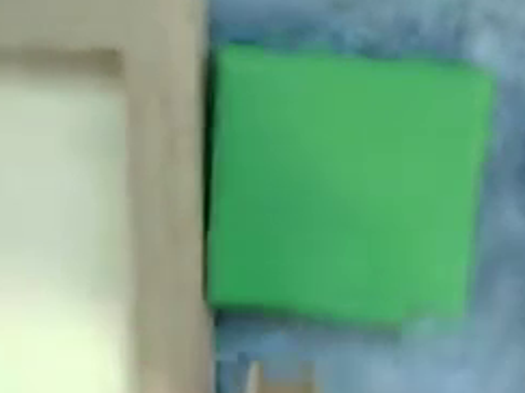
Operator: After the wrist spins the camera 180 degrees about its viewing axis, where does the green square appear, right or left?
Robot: Left
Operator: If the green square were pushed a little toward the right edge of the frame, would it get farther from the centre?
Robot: Yes
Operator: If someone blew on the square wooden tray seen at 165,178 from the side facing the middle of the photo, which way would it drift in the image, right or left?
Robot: Left
